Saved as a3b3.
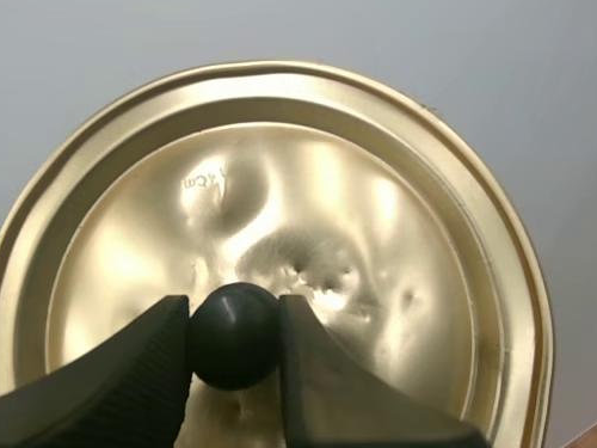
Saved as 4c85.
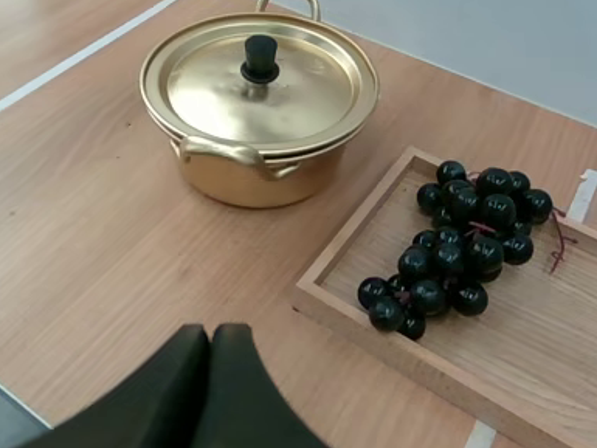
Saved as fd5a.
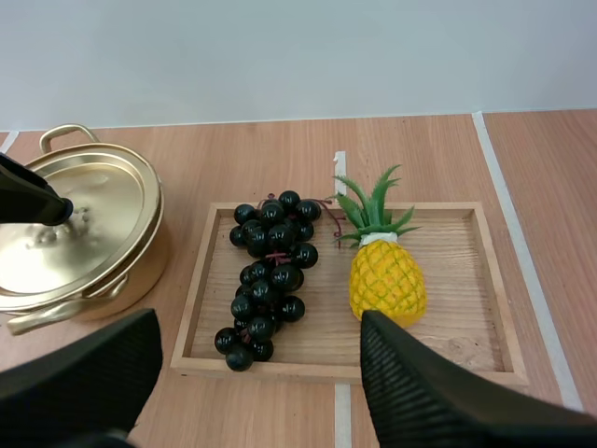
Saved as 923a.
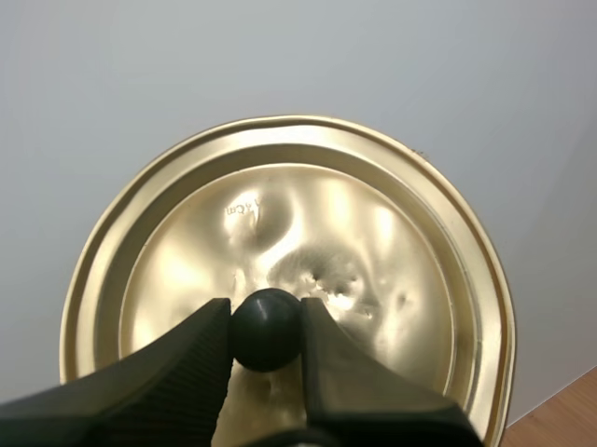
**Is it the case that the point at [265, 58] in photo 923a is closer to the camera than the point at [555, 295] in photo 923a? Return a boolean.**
true

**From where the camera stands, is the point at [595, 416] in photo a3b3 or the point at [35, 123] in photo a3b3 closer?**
the point at [35, 123] in photo a3b3

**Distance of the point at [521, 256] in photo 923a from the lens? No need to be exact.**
44 cm

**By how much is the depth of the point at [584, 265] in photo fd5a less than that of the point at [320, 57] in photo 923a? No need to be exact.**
7 cm

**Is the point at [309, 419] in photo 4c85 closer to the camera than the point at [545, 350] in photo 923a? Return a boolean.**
true

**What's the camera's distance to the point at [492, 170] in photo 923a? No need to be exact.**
41 cm

